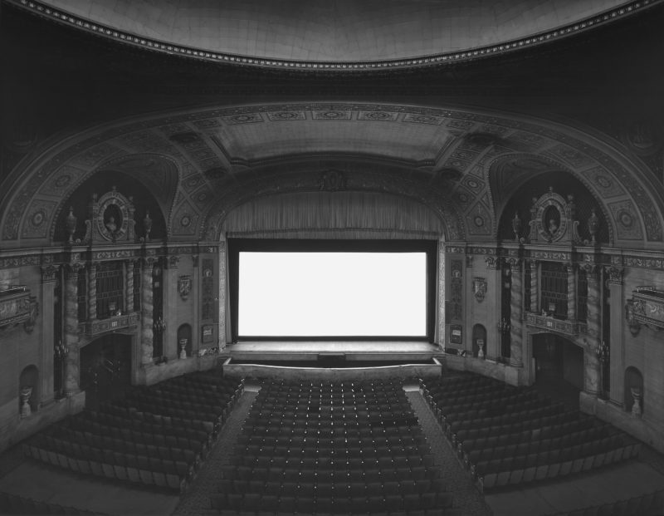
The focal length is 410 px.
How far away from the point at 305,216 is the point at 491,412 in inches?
450

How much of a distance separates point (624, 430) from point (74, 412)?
60.7 ft

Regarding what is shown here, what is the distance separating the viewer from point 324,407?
13930mm

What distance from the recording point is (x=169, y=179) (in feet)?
54.8

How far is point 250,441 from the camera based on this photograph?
37.3 feet

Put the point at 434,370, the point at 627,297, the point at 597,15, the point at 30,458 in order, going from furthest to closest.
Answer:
the point at 434,370
the point at 627,297
the point at 30,458
the point at 597,15

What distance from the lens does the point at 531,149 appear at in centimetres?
1358

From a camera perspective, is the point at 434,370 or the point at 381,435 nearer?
the point at 381,435

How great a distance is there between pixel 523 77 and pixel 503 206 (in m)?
8.46

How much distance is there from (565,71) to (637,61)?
133 cm

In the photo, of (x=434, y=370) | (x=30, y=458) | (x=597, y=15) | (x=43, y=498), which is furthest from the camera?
(x=434, y=370)

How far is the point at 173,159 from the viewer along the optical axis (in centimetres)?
1515

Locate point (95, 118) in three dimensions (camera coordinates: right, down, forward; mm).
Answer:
(-6130, -3620, 10656)

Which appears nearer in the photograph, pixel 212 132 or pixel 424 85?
pixel 424 85

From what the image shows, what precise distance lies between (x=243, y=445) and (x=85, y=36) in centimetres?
1028

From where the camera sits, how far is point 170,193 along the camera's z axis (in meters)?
17.2

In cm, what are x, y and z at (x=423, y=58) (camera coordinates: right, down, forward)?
(216, -469, 966)

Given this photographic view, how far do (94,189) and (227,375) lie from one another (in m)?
9.39

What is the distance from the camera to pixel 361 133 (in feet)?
50.3

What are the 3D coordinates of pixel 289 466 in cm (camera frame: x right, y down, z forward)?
(-104, 506, 998)

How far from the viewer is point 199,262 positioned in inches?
755

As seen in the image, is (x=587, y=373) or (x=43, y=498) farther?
(x=587, y=373)

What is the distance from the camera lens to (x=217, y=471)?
1080cm
